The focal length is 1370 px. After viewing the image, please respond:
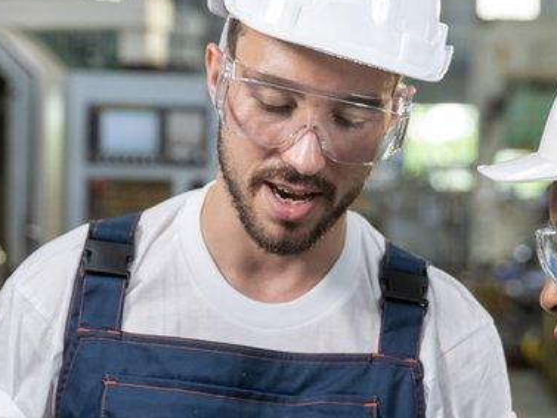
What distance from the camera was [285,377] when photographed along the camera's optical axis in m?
1.72

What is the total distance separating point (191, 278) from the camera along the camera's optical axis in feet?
5.92

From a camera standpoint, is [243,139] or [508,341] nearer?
[243,139]

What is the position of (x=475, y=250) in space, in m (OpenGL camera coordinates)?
(2.10, -0.44, -14.48)

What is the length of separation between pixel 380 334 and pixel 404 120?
1.00 ft

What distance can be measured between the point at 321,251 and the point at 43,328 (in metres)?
0.37

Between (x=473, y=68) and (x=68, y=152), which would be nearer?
(x=68, y=152)

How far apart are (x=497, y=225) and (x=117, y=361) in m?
12.6

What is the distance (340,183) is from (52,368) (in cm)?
44

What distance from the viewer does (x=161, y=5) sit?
6227 millimetres

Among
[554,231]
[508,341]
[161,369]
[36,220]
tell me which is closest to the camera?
[554,231]

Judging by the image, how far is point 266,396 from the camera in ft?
5.61

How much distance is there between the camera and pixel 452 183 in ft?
53.2

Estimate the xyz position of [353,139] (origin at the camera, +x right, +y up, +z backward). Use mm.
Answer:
(97, 89, -1759)

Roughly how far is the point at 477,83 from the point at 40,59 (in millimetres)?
7441

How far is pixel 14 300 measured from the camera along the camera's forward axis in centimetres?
180

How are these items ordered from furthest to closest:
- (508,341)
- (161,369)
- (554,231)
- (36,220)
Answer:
(508,341)
(36,220)
(161,369)
(554,231)

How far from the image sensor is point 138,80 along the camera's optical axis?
6.55 m

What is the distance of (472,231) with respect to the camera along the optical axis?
1447 centimetres

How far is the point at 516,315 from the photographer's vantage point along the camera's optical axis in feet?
44.3

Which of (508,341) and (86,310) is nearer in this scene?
(86,310)

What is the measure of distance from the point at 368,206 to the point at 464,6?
9.97 metres

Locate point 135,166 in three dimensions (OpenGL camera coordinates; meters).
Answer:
(-0.68, 0.20, -6.57)
